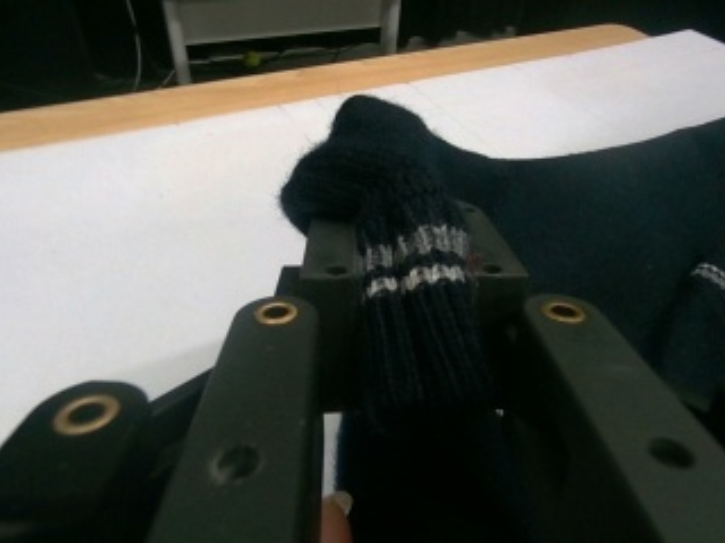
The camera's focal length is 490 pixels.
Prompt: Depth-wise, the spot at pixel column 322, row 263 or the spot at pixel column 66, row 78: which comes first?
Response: spot at pixel column 322, row 263

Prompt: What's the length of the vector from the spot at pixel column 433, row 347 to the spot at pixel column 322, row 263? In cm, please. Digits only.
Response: 2.5

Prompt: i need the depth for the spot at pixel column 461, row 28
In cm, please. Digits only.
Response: 223.5

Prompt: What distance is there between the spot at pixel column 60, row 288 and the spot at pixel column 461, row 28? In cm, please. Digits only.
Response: 236.6

